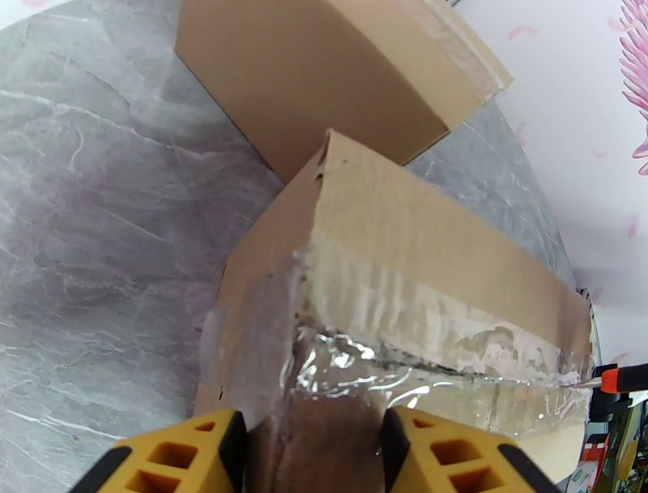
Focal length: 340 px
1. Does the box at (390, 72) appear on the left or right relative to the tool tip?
right
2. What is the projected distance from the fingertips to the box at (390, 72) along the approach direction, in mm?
112
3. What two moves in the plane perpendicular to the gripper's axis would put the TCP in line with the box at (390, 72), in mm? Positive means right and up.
[34, 95]
